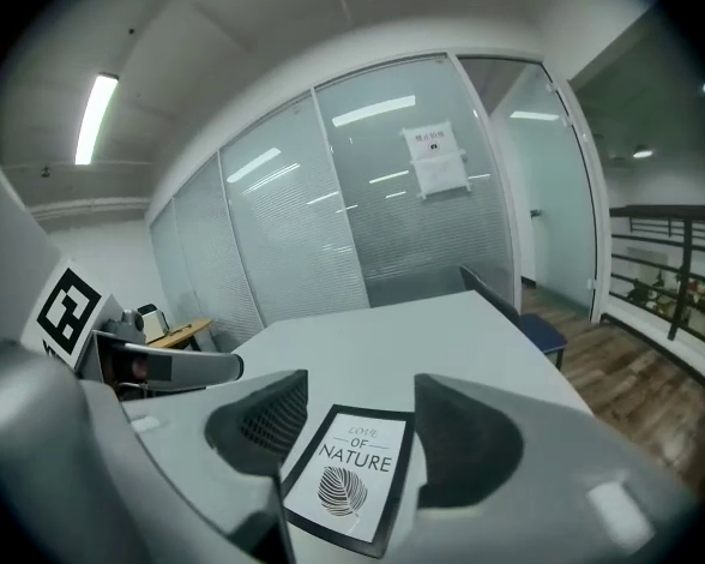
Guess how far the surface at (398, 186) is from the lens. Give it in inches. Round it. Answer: 31
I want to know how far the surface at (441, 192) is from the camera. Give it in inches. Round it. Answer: 29
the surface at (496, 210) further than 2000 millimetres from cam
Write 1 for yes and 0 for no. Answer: 0
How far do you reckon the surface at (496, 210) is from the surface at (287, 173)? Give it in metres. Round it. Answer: 1.08
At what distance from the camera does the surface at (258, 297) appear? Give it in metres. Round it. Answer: 1.11
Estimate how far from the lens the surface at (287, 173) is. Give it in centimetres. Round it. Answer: 88
